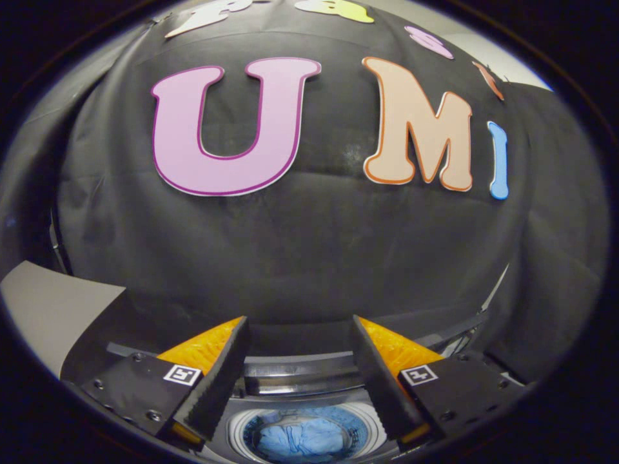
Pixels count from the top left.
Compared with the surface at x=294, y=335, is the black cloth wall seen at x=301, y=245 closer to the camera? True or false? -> true
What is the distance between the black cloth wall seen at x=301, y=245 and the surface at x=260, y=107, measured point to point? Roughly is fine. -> Close to 0.28 meters.
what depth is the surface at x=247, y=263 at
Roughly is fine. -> Approximately 0.38 meters.
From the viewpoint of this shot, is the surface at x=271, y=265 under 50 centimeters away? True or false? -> true
